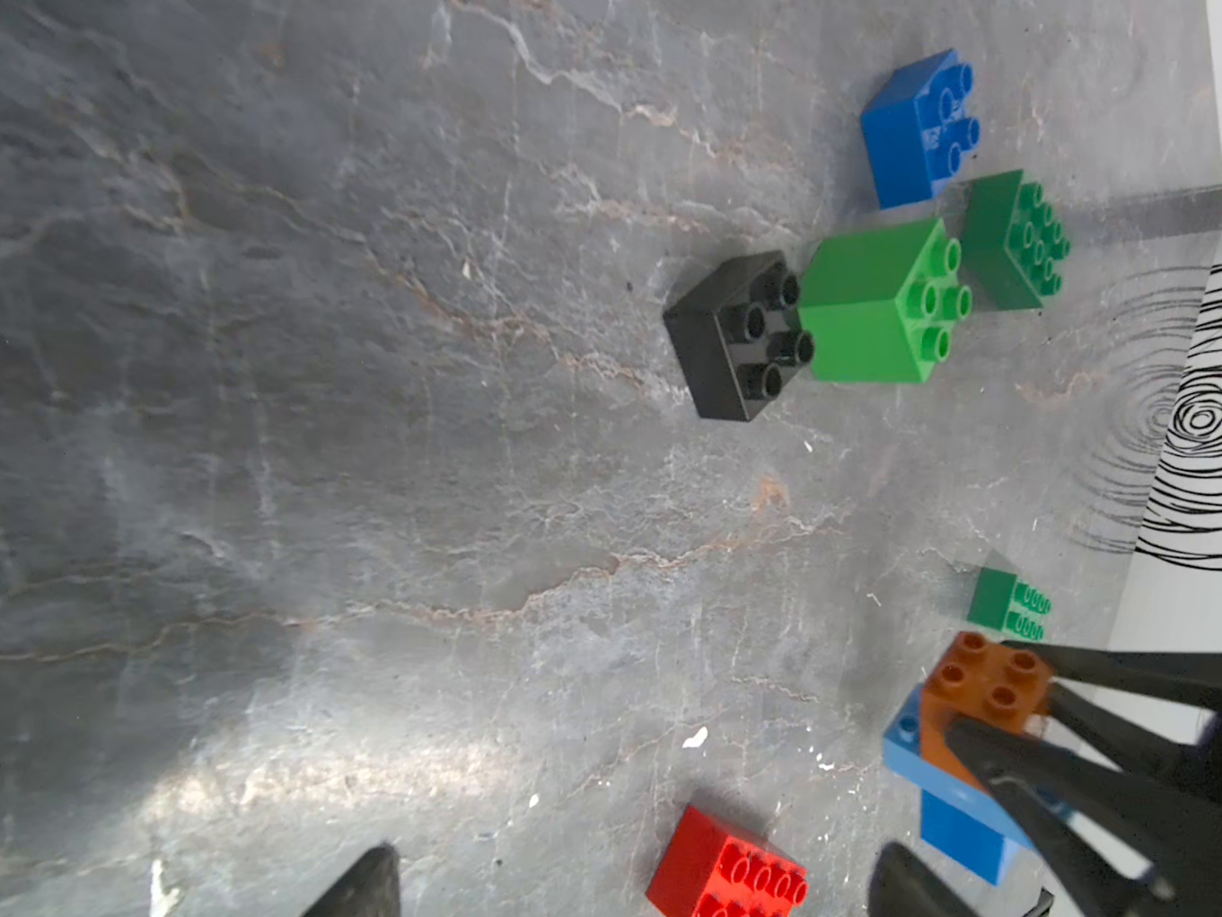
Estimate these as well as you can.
Query: Not the length, the width: how wide is the blue brick seen at (920, 132)? In cm, please.
Result: 3.7
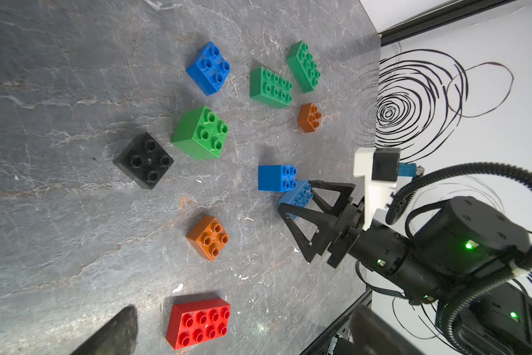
Query: Not the length, the width: how wide is the small orange brick seen at (208, 237)? In cm, please.
Result: 3.6
